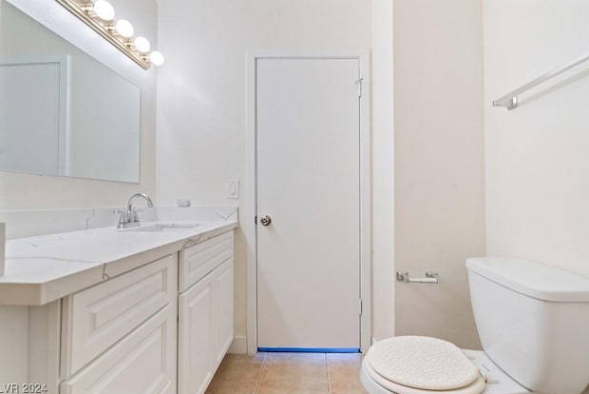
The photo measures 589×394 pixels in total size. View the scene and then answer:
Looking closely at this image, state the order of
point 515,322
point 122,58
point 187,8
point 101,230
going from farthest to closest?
point 187,8 → point 122,58 → point 101,230 → point 515,322

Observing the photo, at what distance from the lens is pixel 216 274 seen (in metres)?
1.47

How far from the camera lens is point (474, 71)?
1.32 meters

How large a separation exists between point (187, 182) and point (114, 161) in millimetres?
456

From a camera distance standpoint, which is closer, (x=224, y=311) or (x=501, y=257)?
(x=501, y=257)

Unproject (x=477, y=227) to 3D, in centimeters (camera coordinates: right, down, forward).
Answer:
(89, 15, 131)

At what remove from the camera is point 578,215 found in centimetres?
87

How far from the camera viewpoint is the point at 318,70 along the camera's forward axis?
1.83 metres

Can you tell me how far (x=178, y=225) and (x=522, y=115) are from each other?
5.91 feet

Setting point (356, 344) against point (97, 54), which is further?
point (356, 344)

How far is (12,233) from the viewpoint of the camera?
99 cm

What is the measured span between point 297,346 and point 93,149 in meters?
1.67

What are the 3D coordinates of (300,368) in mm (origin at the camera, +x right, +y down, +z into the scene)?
(38, 1041, 1654)

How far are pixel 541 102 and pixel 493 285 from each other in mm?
701

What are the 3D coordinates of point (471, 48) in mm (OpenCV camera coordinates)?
(870, -729, 1325)

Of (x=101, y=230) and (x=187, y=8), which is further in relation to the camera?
(x=187, y=8)

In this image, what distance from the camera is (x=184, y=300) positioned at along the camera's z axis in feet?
3.54

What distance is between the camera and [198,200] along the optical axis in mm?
1872

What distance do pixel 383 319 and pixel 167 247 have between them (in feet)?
4.13

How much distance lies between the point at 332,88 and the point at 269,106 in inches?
17.3

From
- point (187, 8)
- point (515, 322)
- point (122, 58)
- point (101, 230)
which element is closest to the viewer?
point (515, 322)

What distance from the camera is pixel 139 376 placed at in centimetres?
81

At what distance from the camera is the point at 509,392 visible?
0.84m
